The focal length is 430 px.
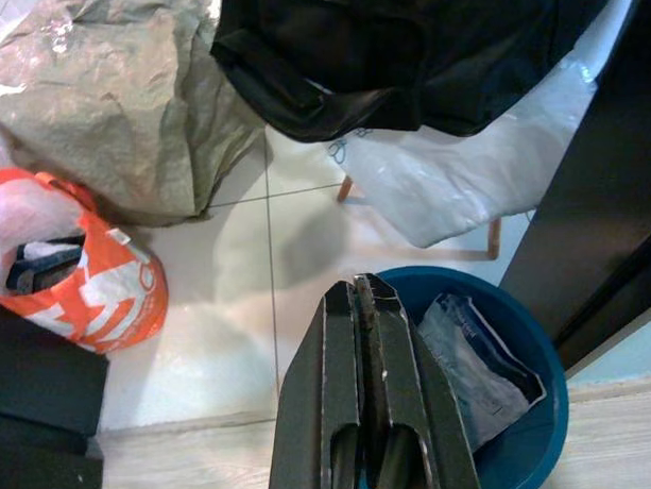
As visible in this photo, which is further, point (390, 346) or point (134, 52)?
point (134, 52)

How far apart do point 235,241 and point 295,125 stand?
474 mm

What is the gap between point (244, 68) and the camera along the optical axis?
599 millimetres

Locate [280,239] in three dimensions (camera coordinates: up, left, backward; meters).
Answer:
(0.011, 0.102, -0.992)

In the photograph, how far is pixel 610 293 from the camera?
460 millimetres

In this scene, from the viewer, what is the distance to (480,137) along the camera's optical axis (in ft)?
1.901

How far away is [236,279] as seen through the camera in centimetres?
95.2

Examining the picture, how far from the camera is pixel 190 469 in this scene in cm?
76.5

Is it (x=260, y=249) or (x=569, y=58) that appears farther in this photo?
(x=260, y=249)

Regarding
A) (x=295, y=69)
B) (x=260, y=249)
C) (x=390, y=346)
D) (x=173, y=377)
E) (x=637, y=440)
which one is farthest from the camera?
(x=260, y=249)

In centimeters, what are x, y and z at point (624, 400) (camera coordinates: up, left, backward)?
(-26.2, -50.4, -72.4)

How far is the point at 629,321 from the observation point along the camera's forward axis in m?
0.443

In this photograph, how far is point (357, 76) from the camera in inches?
21.16

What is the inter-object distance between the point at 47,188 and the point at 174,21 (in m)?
0.421

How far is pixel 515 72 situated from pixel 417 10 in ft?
0.527

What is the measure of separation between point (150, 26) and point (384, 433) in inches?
42.56

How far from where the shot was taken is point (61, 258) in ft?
2.735

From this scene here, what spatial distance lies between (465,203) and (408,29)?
300 millimetres

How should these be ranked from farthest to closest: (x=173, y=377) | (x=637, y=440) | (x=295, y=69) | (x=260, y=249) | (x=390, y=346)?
(x=260, y=249) → (x=173, y=377) → (x=637, y=440) → (x=295, y=69) → (x=390, y=346)

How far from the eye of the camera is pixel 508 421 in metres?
0.600

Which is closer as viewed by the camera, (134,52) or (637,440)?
(637,440)

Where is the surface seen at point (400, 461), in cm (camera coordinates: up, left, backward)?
(-3.2, -1.1, -6.4)

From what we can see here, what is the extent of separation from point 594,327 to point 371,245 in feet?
1.654
